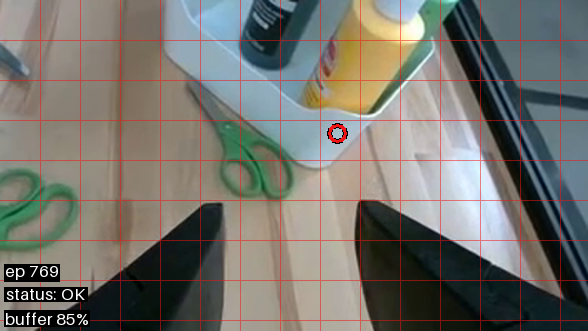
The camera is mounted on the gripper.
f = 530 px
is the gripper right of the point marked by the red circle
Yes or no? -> No
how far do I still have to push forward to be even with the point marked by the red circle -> 255 mm
